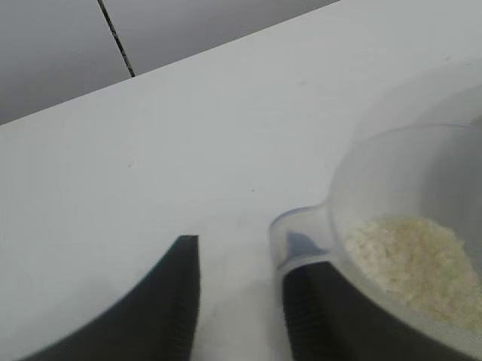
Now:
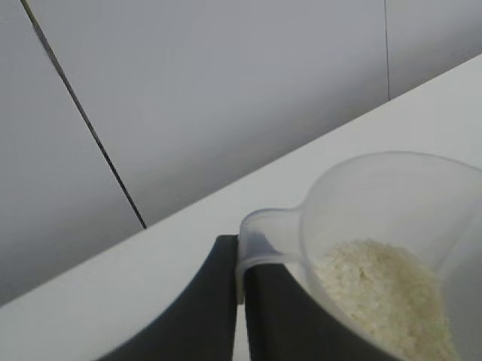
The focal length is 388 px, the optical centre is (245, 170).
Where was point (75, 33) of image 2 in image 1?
out of view
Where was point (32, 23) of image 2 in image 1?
out of view
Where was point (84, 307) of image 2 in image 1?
[59, 138]
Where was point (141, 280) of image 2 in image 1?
[123, 119]
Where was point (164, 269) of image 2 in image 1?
[148, 111]
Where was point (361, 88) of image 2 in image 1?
out of view
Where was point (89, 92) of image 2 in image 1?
out of view
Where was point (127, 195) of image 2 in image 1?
[115, 38]
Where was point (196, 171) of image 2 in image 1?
[195, 23]
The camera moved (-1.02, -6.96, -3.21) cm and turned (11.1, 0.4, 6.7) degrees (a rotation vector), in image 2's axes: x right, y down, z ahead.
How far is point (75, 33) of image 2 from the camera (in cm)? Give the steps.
In image 1: out of view, so can't triangulate
Depth by eye ~ 35.7 cm
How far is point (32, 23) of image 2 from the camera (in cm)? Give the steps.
In image 1: out of view, so can't triangulate
Depth by eye ~ 33.7 cm
